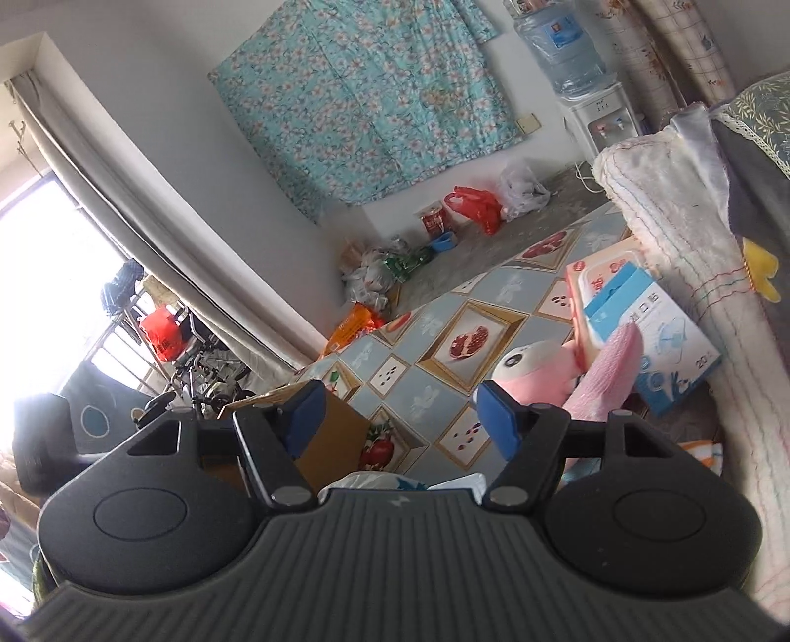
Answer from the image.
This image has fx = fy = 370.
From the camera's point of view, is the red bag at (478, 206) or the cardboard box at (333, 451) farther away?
red bag
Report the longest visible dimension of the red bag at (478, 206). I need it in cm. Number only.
27.9
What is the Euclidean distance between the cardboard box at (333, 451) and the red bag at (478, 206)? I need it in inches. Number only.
58.9
